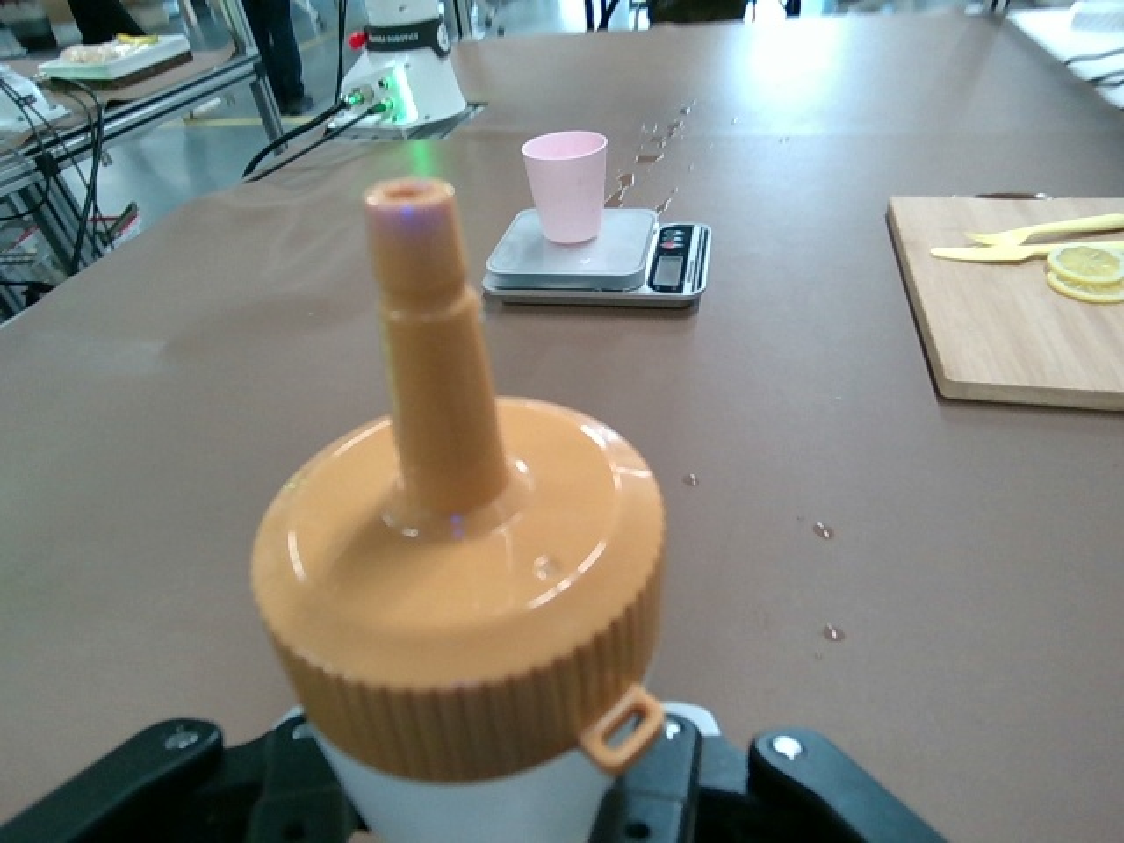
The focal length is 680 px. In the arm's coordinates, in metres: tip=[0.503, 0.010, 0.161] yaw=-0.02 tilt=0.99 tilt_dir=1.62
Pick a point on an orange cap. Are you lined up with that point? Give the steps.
Orange cap: pixel (462, 599)
Going straight down, the gripper lands at: (521, 671)
Offset right in the picture ~ 0.008 m (as if seen from straight overhead; perspective puts the point's pixel left of the landing spot)
Offset up in the picture ~ -0.040 m (as if seen from straight overhead; perspective puts the point's pixel above the landing spot)
Picture right, in the arm's axes = (cos(yaw), sin(yaw)) = (cos(-0.02), sin(-0.02)) = (1.000, -0.020)
Picture up, in the arm's axes = (-sin(yaw), cos(yaw)) = (0.020, 1.000)
Move = offset right * picture right + offset up * picture up = 0.008 * (1.000, -0.020) + (-0.040) * (0.020, 1.000) = (0.007, -0.040) m
New position = tip + move = (0.503, 0.010) + (0.007, -0.040) = (0.510, -0.030) m
Length of the move = sqrt(0.007**2 + (-0.040)**2) = 0.041 m
Lined up (within 0.02 m)? 0.041 >= 0.02, so no
